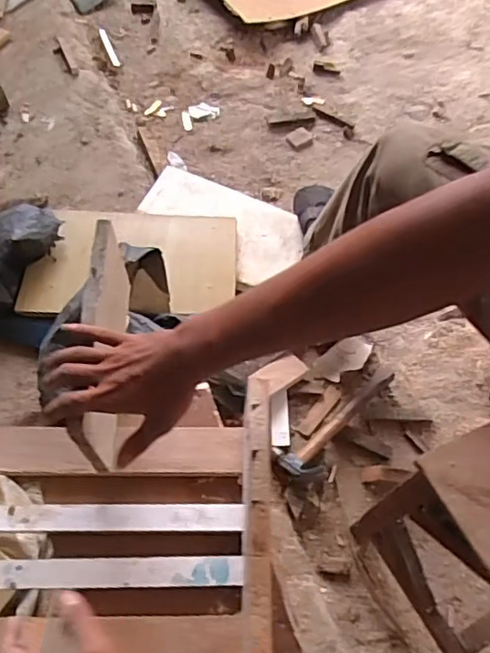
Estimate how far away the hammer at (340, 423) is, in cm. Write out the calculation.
Opposite edges: (281, 471), (392, 369)
True size across the line of sight ~ 24.7 cm
Apparent size = sqrt((392 - 281)**2 + (471 - 369)**2) = 151 px
Focal length ~ 580 px
Depth = focal length * true size / apparent size = 580 * 24.7 / 151 = 94.9 cm
